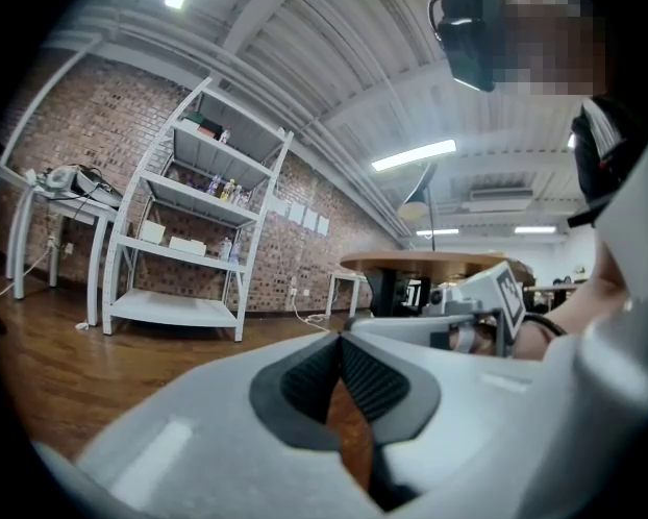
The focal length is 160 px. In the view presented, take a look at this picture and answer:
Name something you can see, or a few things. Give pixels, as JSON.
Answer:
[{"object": "round table", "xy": [440, 265]}]

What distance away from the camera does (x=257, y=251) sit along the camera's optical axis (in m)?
1.747

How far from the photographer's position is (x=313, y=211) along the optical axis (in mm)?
2306

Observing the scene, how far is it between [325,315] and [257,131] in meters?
2.567

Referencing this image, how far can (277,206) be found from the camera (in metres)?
1.888

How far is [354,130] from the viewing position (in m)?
1.995

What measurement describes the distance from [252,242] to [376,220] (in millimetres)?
3314

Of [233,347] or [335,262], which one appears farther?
[335,262]

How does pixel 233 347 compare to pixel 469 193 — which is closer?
pixel 233 347

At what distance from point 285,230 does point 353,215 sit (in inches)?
62.89

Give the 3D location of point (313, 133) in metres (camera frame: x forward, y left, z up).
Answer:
(1.781, 0.162, 1.698)

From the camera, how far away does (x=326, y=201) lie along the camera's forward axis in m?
2.503

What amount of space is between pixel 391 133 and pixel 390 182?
3.678 feet

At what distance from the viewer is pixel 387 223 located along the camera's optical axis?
4.200 m

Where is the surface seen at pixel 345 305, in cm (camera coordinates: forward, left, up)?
(292.5, -40.6, -89.1)

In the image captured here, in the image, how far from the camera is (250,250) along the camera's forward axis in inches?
44.48

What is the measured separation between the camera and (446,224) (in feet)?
12.386
